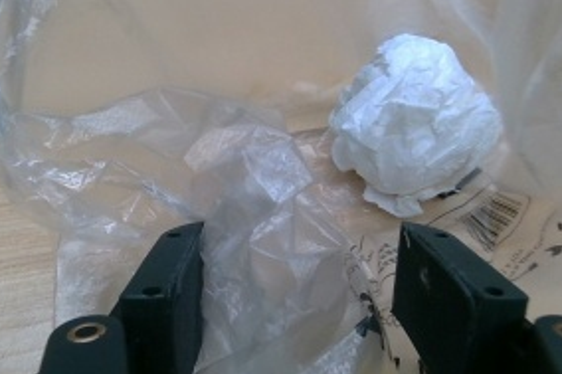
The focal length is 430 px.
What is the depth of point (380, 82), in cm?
13.6
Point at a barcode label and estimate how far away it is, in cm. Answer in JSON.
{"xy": [497, 206], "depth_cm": 16.6}
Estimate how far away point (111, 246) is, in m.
0.14
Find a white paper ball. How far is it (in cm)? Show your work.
Pixel: (418, 129)
Edges: (351, 169), (468, 75)
Size in the image = sqrt((468 - 351)^2 + (169 - 75)^2) = 150 px
Physical size: about 4.7 cm
Distance = focal length * physical size / size in the image = 430 * 4.7 / 150 = 13.5 cm
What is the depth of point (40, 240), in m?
0.15
